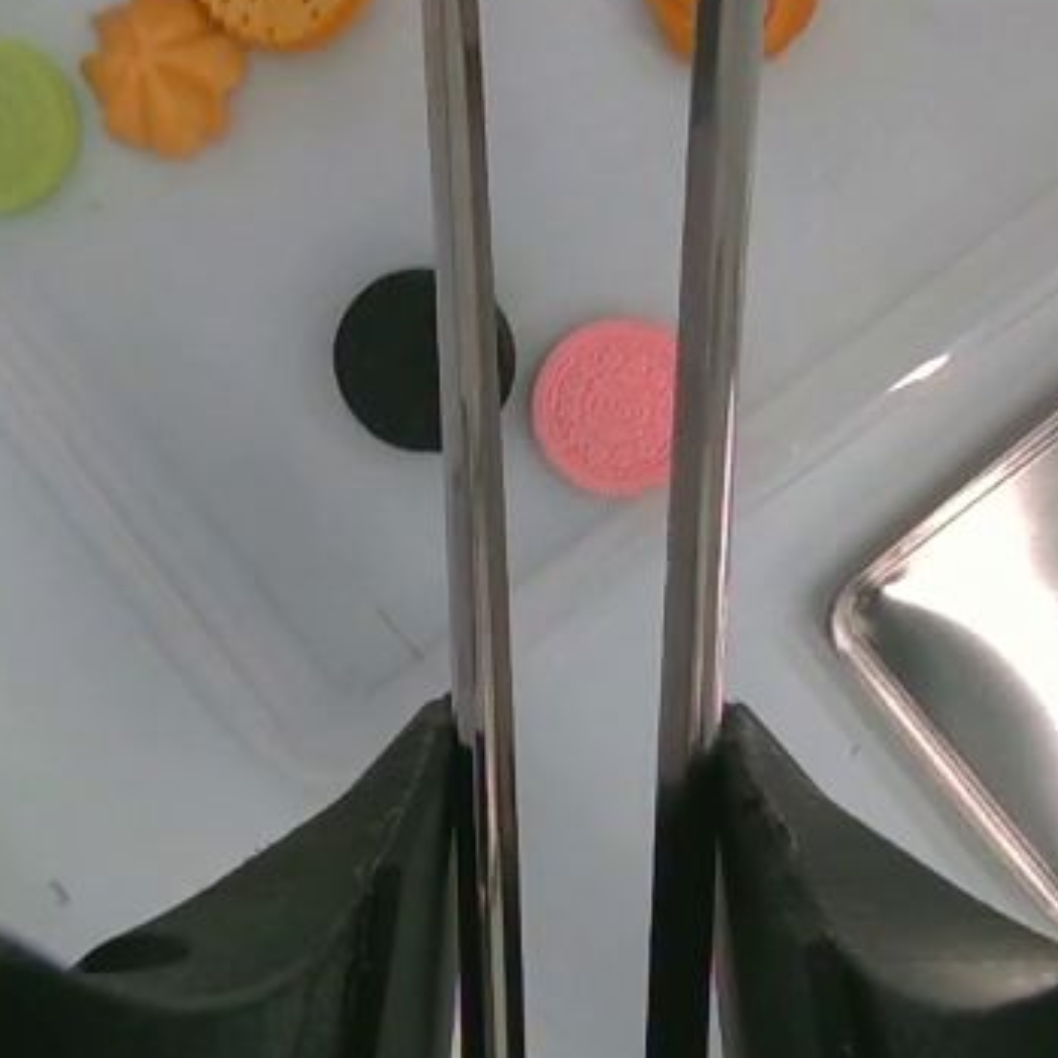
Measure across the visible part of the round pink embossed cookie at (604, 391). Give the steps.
Actual size ≈ 4.2 cm
Endpoints: (604, 322), (604, 492)
Size in the image = 492 − 322 = 170 px
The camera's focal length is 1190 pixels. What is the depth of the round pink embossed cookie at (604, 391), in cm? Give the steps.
Distance = focal length × actual size / size in the image = 1190 × 4.2 / 170 = 29.4 cm
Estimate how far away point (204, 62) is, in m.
0.30
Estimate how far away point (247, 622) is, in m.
0.33
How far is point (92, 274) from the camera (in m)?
0.32
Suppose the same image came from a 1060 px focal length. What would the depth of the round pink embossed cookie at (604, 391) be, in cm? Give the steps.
Distance = focal length × actual size / size in the image = 1060 × 4.2 / 170 = 26.2 cm
